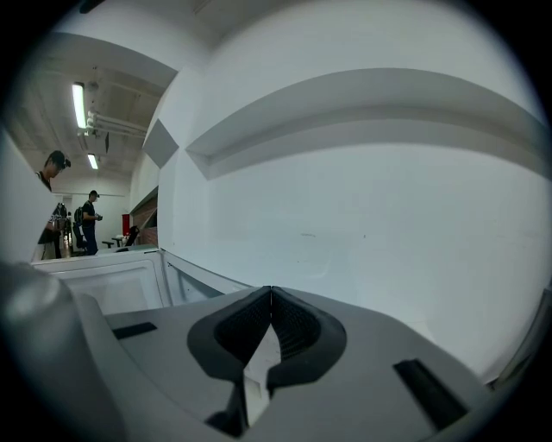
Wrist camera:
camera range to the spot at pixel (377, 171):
31.4cm
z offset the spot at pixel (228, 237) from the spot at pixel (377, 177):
28.7cm
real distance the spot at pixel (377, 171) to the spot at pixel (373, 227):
16.8cm
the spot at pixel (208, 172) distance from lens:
70.1cm
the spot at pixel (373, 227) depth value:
32.3cm
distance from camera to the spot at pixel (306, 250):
42.1cm
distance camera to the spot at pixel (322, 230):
39.8cm
